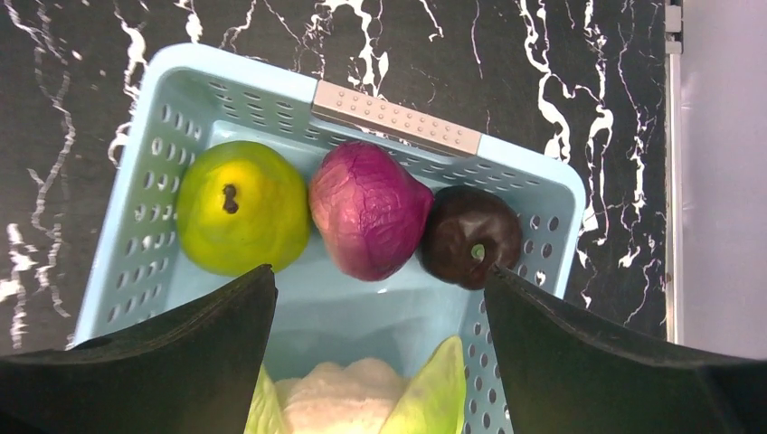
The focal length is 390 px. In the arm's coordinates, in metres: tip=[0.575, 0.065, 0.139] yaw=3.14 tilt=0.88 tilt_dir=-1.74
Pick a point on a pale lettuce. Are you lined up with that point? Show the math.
Pale lettuce: pixel (362, 398)
Where the gripper would land if it went straight down: (364, 260)
Error right in the image ≈ -0.002 m
Error up in the image ≈ -0.065 m
Image right, in the arm's axes = (cos(yaw), sin(yaw)) = (cos(3.14), sin(3.14)) = (-1.000, 0.002)
Image up, in the arm's axes = (-sin(yaw), cos(yaw)) = (-0.002, -1.000)
Move = error right * image right + error up * image up = -0.002 * (-1.000, 0.002) + (-0.065) * (-0.002, -1.000) = (0.002, 0.065) m
New position = tip + move = (0.575, 0.065) + (0.002, 0.065) = (0.577, 0.130) m
Distance to move = sqrt(0.002^2 + 0.065^2) = 0.065 m
Lined up (within 0.02 m)? 0.065 >= 0.02, so no
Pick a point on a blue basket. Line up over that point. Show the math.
Blue basket: pixel (145, 154)
Where the gripper would land if it went straight down: (364, 260)
Error right in the image ≈ -0.092 m
Error up in the image ≈ 0.047 m
Image right, in the arm's axes = (cos(yaw), sin(yaw)) = (cos(3.14), sin(3.14)) = (-1.000, 0.002)
Image up, in the arm's axes = (-sin(yaw), cos(yaw)) = (-0.002, -1.000)
Move = error right * image right + error up * image up = -0.092 * (-1.000, 0.002) + 0.047 * (-0.002, -1.000) = (0.092, -0.047) m
New position = tip + move = (0.575, 0.065) + (0.092, -0.047) = (0.667, 0.018) m
Distance to move = sqrt(0.092^2 + (-0.047)^2) = 0.103 m
Lined up before the move (within 0.02 m)? 0.103 >= 0.02, so no
